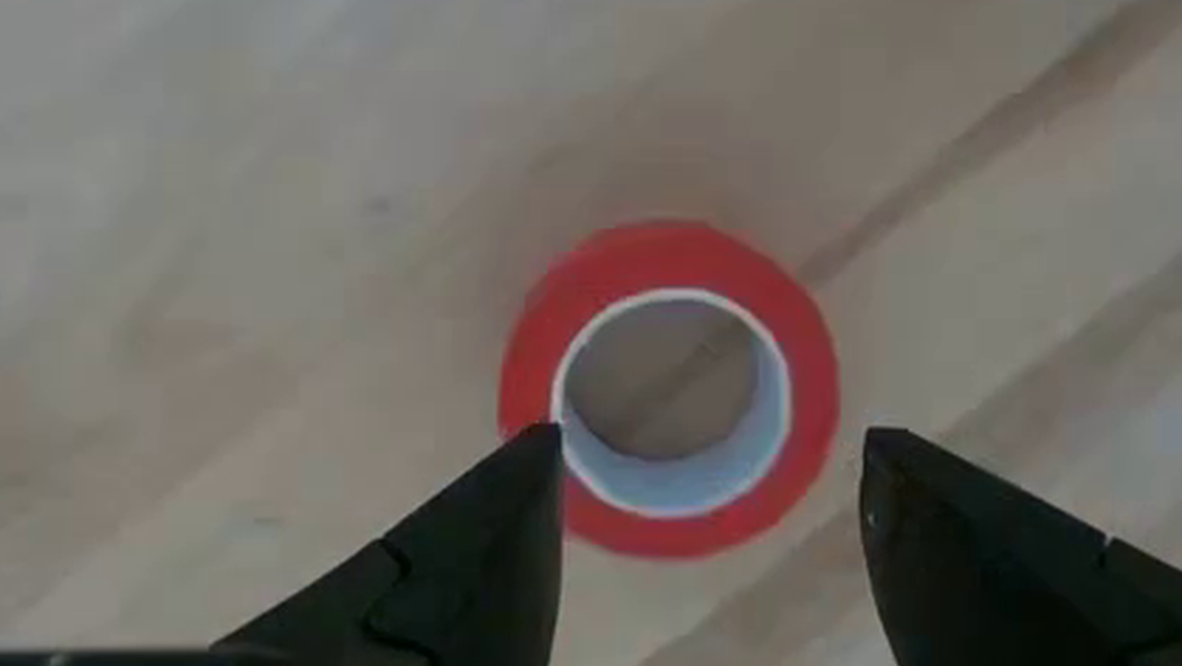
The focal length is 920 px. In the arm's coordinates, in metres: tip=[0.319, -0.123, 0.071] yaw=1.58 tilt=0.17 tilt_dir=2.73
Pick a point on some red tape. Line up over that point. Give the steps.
Red tape: pixel (669, 382)
Where the gripper would land: (647, 318)
Gap right in the picture ≈ 0.005 m
Gap up in the picture ≈ -0.013 m
Picture right, in the arm's axes = (cos(yaw), sin(yaw)) = (cos(1.58), sin(1.58)) = (-0.009, 1.000)
Picture up, in the arm's axes = (-sin(yaw), cos(yaw)) = (-1.000, -0.009)
Move = gap right * picture right + gap up * picture up = 0.005 * (-0.009, 1.000) + (-0.013) * (-1.000, -0.009) = (0.013, 0.005) m
New position = tip + move = (0.319, -0.123) + (0.013, 0.005) = (0.332, -0.118) m
Length of the move = sqrt(0.013^2 + 0.005^2) = 0.014 m
Lined up to begin with (within 0.02 m)? 0.014 < 0.02, so yes
